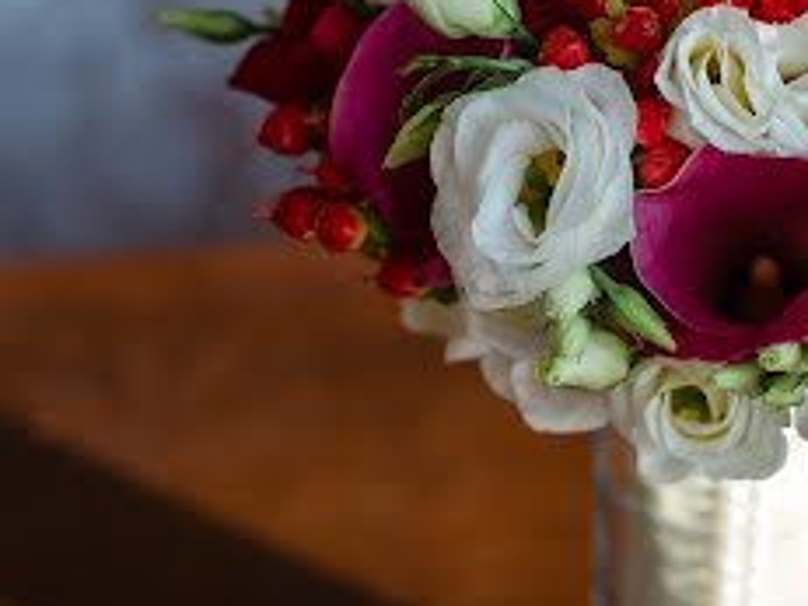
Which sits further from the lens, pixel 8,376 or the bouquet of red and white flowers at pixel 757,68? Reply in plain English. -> Pixel 8,376, by depth.
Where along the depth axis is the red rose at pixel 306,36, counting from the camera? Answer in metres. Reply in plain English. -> Roughly 0.833 meters.
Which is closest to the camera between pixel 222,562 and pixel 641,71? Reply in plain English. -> Pixel 641,71 is closest.
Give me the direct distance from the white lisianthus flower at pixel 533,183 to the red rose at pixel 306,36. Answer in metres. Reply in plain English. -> About 0.084 meters, straight-line.
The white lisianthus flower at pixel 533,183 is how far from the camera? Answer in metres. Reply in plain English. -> The camera is 0.780 meters from the white lisianthus flower at pixel 533,183.
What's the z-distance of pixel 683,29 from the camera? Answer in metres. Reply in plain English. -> Roughly 0.769 meters from the viewpoint.
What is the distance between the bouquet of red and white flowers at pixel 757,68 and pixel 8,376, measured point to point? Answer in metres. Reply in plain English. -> It comes to 0.449 meters.
